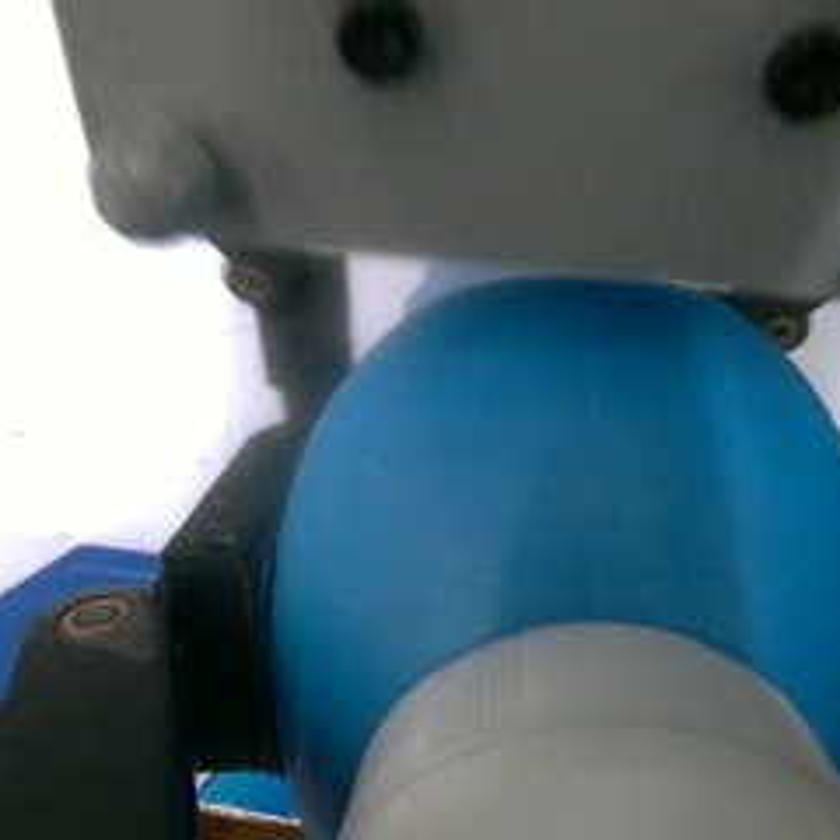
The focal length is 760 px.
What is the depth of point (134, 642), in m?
0.067
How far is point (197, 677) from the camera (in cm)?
7.7
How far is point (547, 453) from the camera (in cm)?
6.8
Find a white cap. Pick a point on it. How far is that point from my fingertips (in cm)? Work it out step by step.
Where the fingertips would meet: at (523, 471), depth ≈ 11.4 cm
White cap: at (603, 743), depth ≈ 4.9 cm
Forward = object depth - fingertip depth = 4.9 - 11.4 = -6.5 cm
Right of the fingertips ≈ 0.0 cm
Down from the fingertips ≈ 1.4 cm
Straight-line distance = √(forward² + right² + down²) = √((-6.5)² + 0.0² + 1.4²) = 6.6 cm
